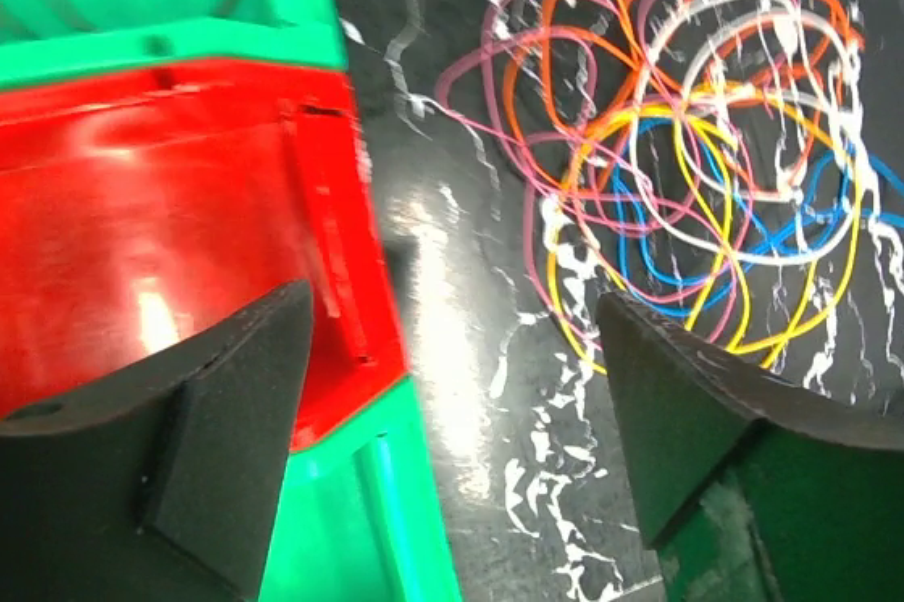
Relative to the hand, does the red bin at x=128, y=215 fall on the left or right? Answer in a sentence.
For alignment with the red bin at x=128, y=215, the direction of travel is left.
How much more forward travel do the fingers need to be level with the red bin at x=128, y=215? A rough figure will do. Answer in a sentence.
Ignoring sideways offset, the red bin at x=128, y=215 is ahead of the fingertips along the gripper's axis by 8 cm.
